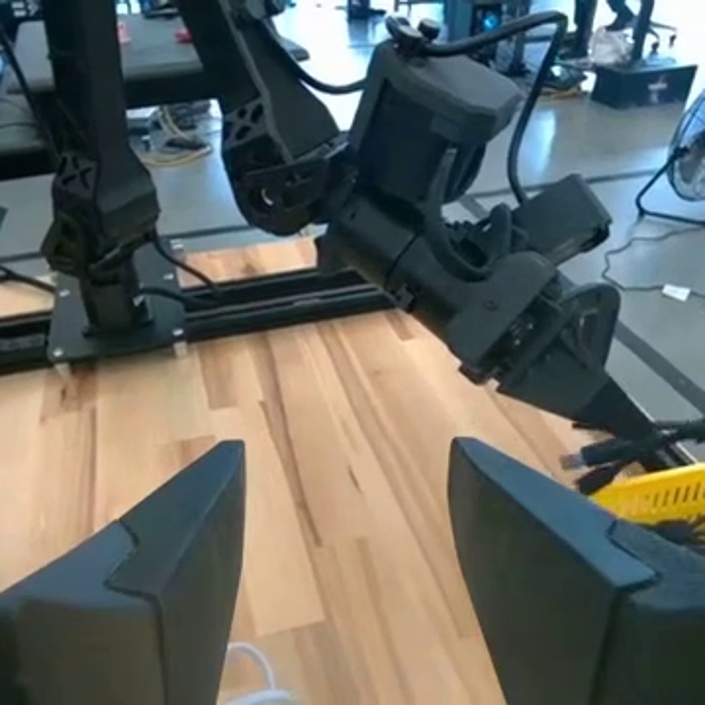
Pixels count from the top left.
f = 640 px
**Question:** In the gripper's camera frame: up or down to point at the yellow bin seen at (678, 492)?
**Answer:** Down.

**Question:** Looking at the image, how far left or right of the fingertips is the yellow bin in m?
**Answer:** Right 0.218 m.

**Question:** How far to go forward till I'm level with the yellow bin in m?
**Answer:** Roughly 0.226 m.

